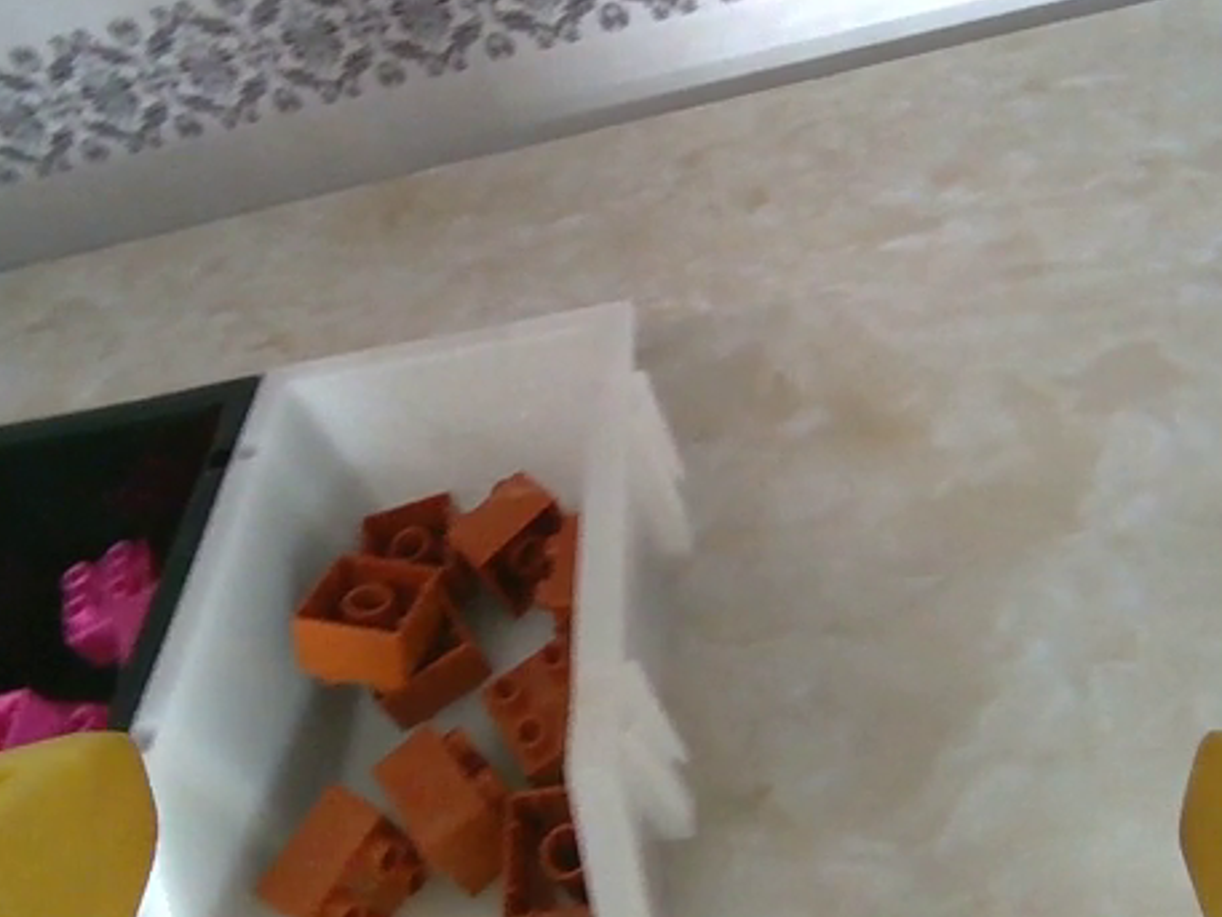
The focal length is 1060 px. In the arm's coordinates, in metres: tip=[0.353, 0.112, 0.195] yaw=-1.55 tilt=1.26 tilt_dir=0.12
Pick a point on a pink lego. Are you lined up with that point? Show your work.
Pink lego: pixel (6, 720)
Where the gripper would land if it went straight down: below the image
Gap right in the image ≈ -0.241 m
Gap up in the image ≈ 0.108 m
Image right, in the arm's axes = (cos(yaw), sin(yaw)) = (cos(-1.55), sin(-1.55)) = (0.021, -1.000)
Image up, in the arm's axes = (-sin(yaw), cos(yaw)) = (1.000, 0.021)
Move = gap right × image right + gap up × image up = -0.241 × (0.021, -1.000) + 0.108 × (1.000, 0.021) = (0.103, 0.243) m
New position = tip + move = (0.353, 0.112) + (0.103, 0.243) = (0.456, 0.355) m
Length of the move = √(0.103² + 0.243²) = 0.264 m
Lined up (within 0.02 m)? 0.264 ≥ 0.02, so no
